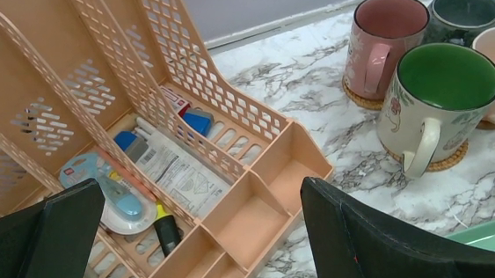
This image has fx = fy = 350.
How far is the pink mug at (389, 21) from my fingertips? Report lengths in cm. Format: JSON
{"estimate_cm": 42.2}
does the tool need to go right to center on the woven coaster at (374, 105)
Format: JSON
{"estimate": true}
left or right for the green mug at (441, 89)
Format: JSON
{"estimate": "right"}
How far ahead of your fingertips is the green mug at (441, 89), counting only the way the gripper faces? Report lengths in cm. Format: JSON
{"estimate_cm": 22.1}
